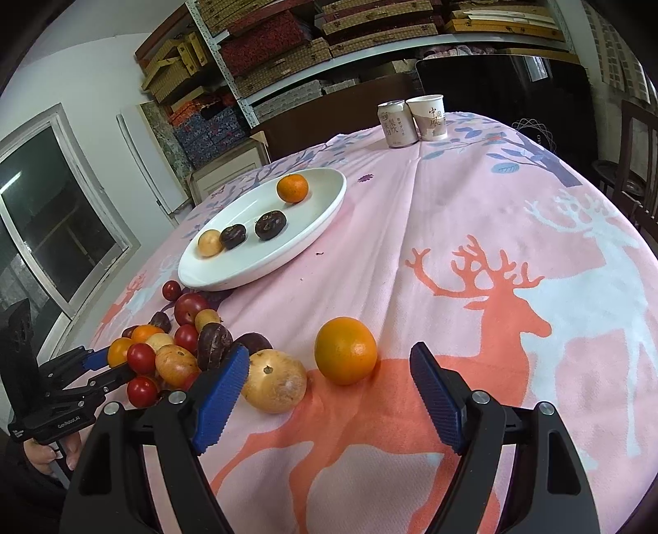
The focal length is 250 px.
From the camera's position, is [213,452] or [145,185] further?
[145,185]

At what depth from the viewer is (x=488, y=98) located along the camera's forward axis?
28.92 inches

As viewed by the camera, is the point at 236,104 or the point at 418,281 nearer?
the point at 418,281

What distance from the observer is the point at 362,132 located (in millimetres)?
592

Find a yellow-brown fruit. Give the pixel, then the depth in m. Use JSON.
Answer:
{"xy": [273, 379], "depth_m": 0.133}

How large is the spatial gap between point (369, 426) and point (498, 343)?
0.086m

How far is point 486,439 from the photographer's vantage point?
0.049m

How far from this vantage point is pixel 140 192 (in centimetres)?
116.0

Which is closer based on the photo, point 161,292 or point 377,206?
point 377,206

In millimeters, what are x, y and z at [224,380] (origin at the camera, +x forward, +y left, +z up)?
(86, 41, -39)

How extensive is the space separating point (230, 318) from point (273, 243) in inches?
4.30

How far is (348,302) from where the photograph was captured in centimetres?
19.0

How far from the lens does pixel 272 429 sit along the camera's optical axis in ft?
0.437

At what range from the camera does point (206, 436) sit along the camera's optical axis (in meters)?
0.063

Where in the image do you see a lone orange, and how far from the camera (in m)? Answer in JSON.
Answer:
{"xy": [345, 351], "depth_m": 0.131}

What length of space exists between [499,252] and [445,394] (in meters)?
0.141

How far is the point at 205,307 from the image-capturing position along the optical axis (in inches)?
9.33

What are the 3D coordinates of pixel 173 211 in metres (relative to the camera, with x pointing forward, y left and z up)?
(1.395, 1.034, 0.451)

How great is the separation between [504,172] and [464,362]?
234mm
